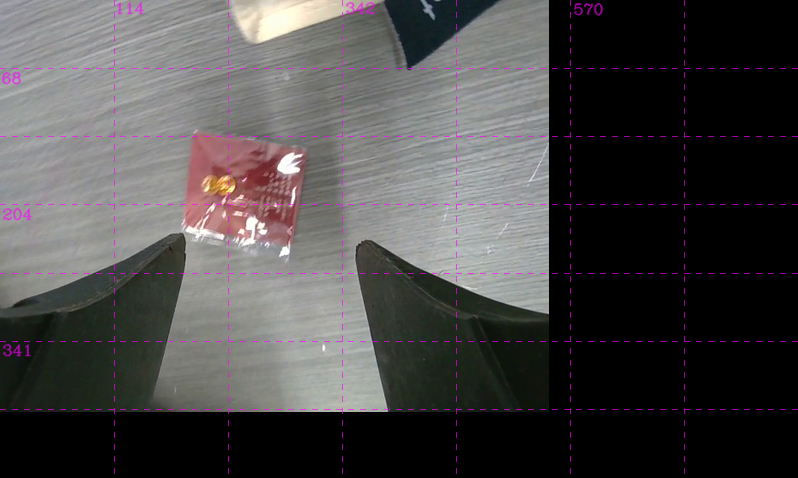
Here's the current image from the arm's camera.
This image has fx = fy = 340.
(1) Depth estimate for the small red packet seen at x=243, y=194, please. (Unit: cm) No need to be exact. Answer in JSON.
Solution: {"result_cm": 20}
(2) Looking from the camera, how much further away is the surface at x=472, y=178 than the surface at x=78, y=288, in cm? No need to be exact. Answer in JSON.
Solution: {"result_cm": 10}
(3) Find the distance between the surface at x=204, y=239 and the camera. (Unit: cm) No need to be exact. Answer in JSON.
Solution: {"result_cm": 21}
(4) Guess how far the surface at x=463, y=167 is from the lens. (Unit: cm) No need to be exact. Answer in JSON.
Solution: {"result_cm": 18}
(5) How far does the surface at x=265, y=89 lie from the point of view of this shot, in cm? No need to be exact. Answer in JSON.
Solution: {"result_cm": 19}
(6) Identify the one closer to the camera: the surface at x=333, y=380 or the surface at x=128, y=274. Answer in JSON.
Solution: {"result": "surface at x=128, y=274"}
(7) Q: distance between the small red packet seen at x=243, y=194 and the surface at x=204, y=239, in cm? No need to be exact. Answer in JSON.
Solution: {"result_cm": 4}
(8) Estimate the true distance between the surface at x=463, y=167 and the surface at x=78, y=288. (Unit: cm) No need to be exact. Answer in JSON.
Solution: {"result_cm": 19}
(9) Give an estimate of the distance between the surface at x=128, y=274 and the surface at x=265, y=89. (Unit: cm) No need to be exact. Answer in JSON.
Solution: {"result_cm": 13}
